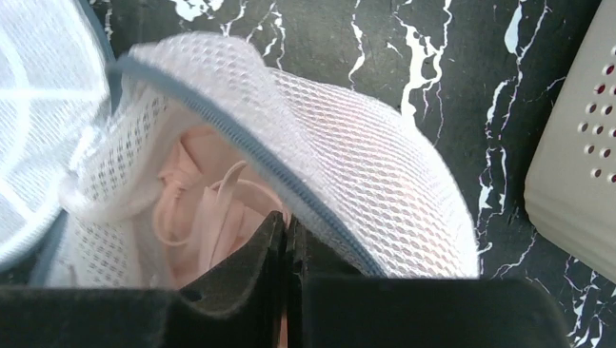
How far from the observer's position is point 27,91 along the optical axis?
196 millimetres

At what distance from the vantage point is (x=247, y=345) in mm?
59

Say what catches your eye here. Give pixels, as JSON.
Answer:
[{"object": "pink bra", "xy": [203, 215]}]

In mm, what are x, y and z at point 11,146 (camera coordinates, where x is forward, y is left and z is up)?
(201, 145, 13)

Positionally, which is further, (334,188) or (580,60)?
(580,60)

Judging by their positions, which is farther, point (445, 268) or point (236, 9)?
point (236, 9)

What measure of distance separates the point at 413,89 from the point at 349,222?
15.5 cm

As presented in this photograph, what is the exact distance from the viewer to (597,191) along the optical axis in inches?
7.60

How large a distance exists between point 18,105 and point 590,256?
11.34 inches

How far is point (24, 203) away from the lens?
8.18 inches

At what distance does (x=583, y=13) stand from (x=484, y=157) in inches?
3.96

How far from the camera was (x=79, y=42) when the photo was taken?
191mm

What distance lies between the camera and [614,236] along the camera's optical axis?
7.10 inches

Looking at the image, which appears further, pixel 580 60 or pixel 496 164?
pixel 496 164

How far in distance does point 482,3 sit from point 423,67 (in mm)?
48

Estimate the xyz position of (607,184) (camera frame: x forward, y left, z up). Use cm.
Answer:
(18.8, -13.9, -0.5)

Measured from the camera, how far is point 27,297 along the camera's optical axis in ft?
0.108

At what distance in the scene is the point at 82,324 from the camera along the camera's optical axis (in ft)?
0.103
